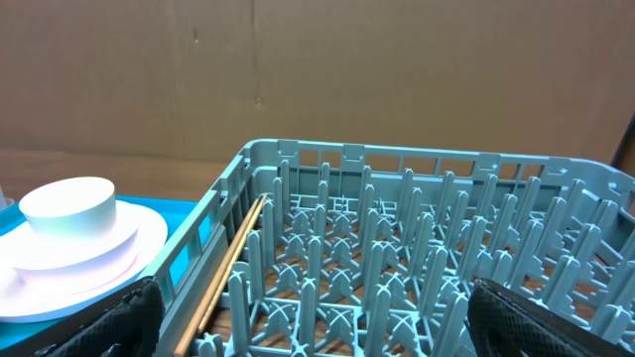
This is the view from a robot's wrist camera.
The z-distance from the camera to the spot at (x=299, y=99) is 57.4 centimeters.
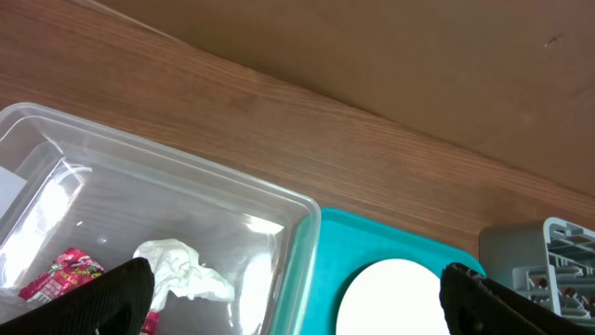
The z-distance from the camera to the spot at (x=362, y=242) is 43.2 centimeters.
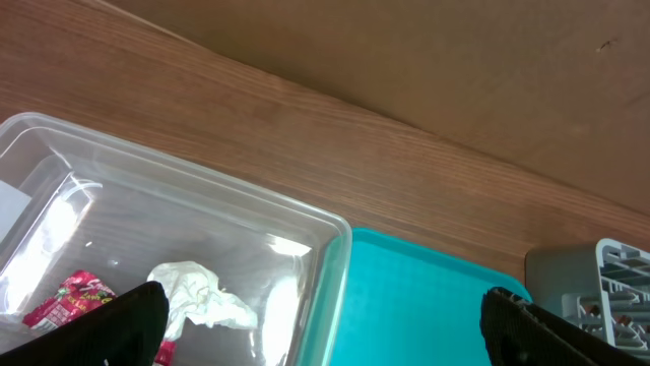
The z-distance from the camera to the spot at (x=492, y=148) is 53.6 centimeters.
